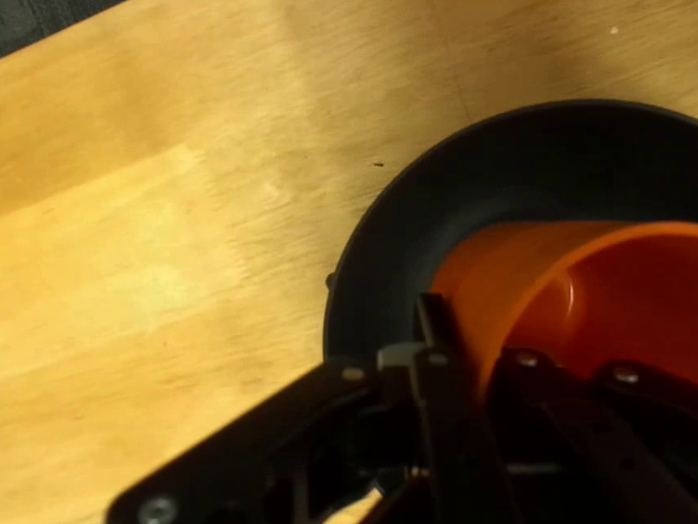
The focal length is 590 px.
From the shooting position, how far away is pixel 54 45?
0.275 m

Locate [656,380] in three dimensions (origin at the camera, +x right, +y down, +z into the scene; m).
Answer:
(0.061, 0.024, 0.118)

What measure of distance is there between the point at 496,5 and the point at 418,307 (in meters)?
0.155

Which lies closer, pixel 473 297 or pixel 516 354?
pixel 516 354

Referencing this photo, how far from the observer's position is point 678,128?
0.191 metres

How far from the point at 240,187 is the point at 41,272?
114 mm

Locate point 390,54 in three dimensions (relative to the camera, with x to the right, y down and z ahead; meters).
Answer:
(0.018, -0.089, 0.258)

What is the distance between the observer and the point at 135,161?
28.1 cm

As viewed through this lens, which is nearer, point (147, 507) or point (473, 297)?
point (147, 507)

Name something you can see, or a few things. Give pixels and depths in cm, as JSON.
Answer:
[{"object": "black bowl", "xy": [608, 156], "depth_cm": 22.0}, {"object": "orange cup", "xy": [673, 303], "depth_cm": 18.0}]

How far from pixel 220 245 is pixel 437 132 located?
0.373 ft

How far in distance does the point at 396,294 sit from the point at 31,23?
110.2cm

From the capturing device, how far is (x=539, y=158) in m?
0.228

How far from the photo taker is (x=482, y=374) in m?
0.124

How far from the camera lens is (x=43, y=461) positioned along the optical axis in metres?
0.320

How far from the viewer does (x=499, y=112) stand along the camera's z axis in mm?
258

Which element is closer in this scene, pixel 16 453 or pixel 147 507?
pixel 147 507

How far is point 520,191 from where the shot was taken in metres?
0.249
